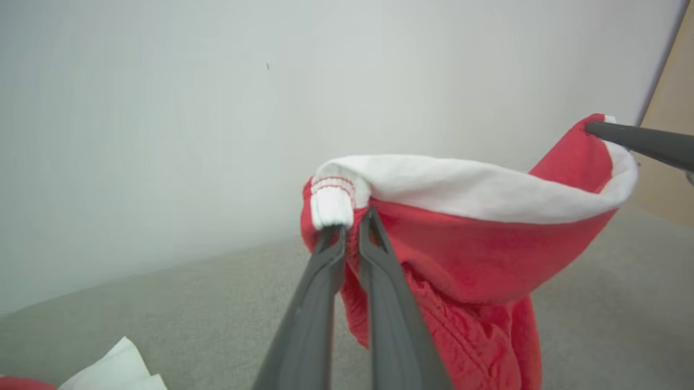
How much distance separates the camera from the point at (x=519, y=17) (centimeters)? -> That's 59.1 centimeters.
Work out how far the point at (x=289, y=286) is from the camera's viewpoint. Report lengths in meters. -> About 0.298 meters from the camera.
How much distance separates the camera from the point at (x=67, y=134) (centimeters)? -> Roughly 35.8 centimeters from the viewpoint.
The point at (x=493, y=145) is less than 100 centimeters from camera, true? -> Yes
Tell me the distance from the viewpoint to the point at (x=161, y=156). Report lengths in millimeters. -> Somewhere near 415 millimeters.
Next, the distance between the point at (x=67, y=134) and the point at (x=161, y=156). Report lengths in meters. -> Roughly 0.120 meters.
